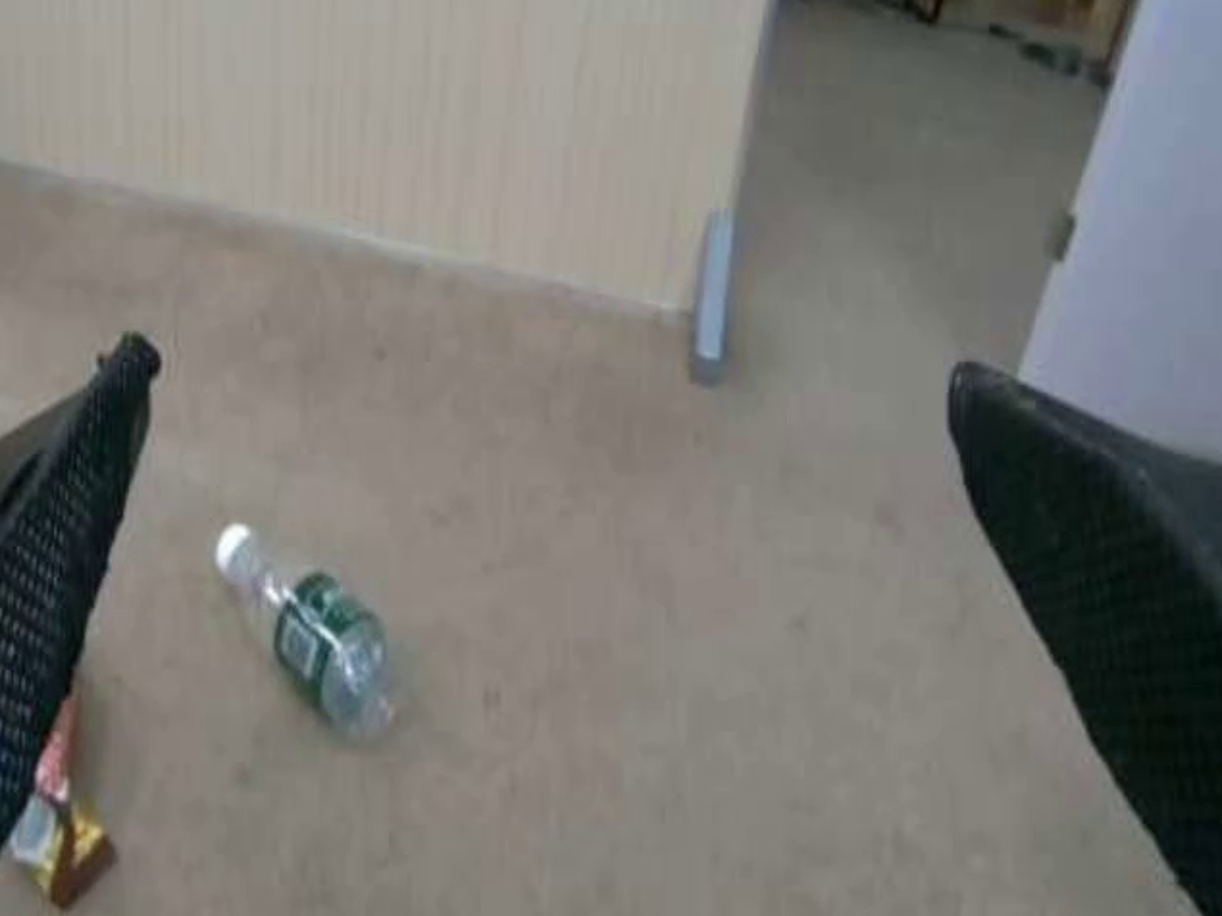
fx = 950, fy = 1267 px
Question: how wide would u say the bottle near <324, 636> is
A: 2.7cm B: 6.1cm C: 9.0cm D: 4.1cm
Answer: B: 6.1cm

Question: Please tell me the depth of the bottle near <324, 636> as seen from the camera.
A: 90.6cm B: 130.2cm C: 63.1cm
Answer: C: 63.1cm

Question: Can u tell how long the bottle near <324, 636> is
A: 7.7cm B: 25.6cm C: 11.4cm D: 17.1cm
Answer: D: 17.1cm

